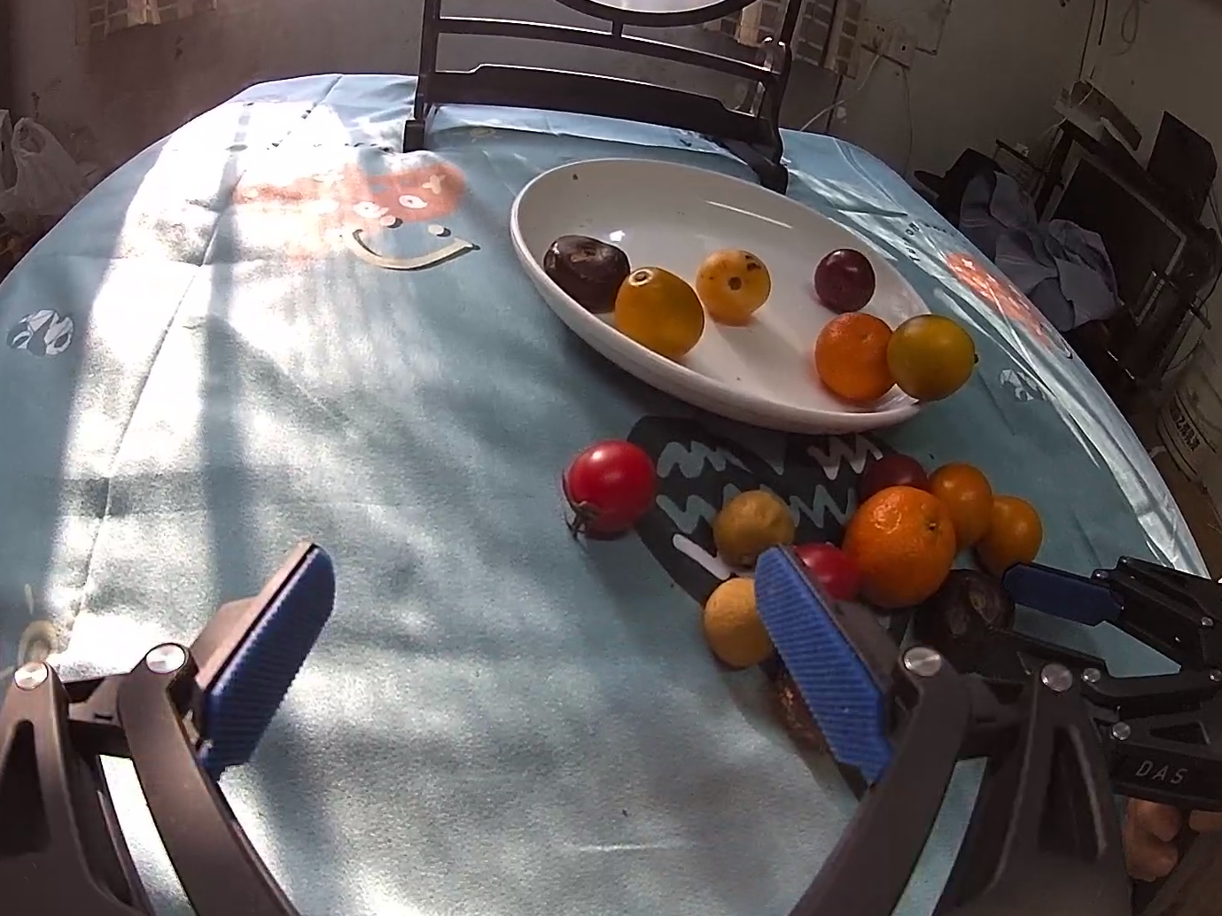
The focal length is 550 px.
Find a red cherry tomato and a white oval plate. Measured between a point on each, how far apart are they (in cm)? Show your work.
Red cherry tomato: pixel (609, 485), depth: about 17.0 cm
White oval plate: pixel (667, 213), depth: about 35.1 cm
Offset across the image: about 16.4 cm
Depth offset = 35.1 - 17.0 = 18.1 cm
Straight-line distance = sqrt(offset across the image^2 + depth offset^2) = sqrt(16.4^2 + 18.1^2) = 24.4 cm
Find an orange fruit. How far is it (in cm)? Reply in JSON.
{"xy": [898, 537], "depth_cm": 15.2}
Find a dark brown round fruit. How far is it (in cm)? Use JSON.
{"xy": [588, 269], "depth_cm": 24.6}
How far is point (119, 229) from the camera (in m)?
0.254
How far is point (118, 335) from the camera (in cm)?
20.2
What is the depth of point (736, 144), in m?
0.535
